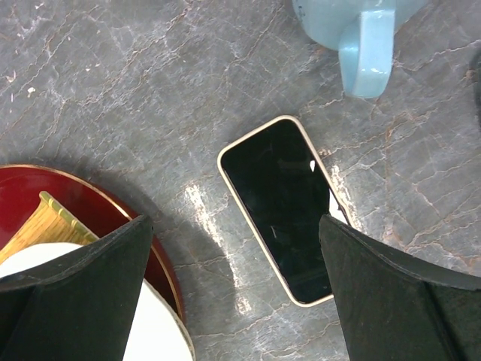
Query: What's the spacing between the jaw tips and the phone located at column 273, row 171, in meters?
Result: 0.097 m
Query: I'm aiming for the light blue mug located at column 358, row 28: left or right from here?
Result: right
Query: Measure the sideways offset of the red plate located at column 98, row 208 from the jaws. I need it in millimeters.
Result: left: 128 mm
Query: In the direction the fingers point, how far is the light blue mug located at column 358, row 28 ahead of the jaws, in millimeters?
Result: 64 mm
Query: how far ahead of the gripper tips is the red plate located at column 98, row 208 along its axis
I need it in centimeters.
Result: 7.6 cm
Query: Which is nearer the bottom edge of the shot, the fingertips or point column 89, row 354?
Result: point column 89, row 354
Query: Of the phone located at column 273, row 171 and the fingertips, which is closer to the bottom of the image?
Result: the fingertips
